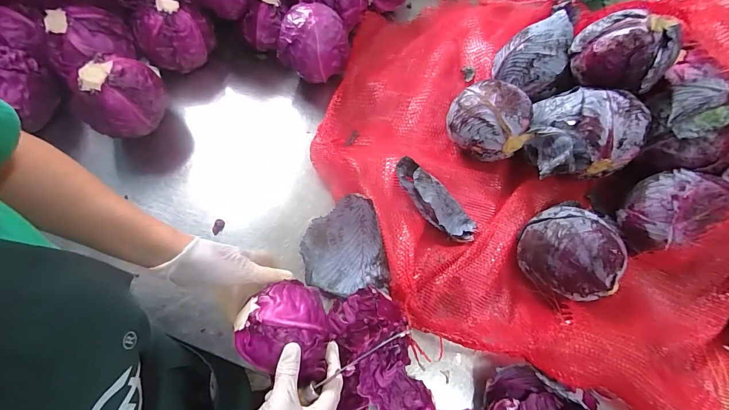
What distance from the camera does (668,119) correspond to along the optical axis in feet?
1.355

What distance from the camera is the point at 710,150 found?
39.8 cm

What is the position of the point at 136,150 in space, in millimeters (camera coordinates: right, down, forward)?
(-360, -87, 509)

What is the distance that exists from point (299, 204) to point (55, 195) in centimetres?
26.9

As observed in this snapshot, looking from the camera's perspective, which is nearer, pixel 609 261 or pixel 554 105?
pixel 609 261

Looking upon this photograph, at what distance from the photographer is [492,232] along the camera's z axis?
435mm

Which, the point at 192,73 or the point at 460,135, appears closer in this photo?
the point at 460,135

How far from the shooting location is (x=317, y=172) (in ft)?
1.609

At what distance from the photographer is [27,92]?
16.71 inches

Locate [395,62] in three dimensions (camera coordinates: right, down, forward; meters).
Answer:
(0.057, -0.263, 0.592)

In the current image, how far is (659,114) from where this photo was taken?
0.430m

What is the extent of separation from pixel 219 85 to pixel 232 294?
0.376m

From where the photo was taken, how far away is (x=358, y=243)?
0.457m

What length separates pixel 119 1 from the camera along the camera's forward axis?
481mm

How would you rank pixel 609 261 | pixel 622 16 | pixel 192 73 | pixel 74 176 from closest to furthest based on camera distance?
pixel 74 176
pixel 609 261
pixel 622 16
pixel 192 73

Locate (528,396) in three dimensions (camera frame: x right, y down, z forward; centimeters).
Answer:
(19.4, 22.5, 37.9)

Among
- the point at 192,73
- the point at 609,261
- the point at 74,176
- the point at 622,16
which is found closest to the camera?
the point at 74,176

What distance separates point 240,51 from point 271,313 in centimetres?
48.0

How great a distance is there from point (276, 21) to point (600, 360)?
644mm

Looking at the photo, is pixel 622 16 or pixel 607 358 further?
pixel 622 16

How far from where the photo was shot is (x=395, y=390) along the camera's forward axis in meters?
0.361

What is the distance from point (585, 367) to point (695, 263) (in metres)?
0.194

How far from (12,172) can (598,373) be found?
0.585 metres
